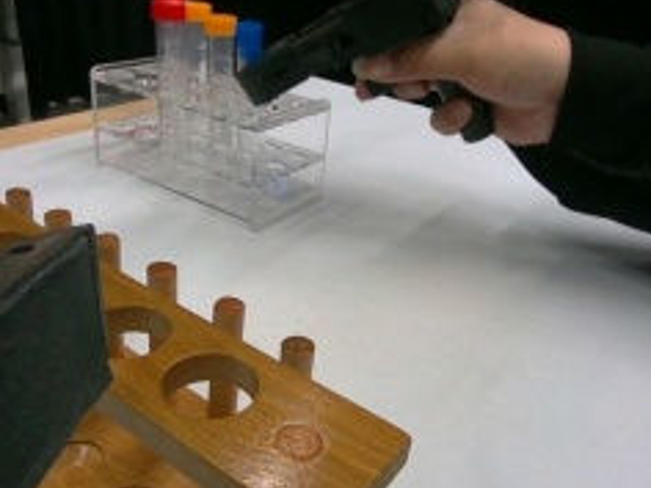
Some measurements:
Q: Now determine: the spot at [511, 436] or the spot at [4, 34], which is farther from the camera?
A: The spot at [4, 34].
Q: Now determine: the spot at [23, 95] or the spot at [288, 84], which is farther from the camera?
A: The spot at [23, 95].
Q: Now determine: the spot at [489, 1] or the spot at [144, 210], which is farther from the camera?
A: The spot at [144, 210].
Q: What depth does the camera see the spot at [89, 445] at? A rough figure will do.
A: 212mm.
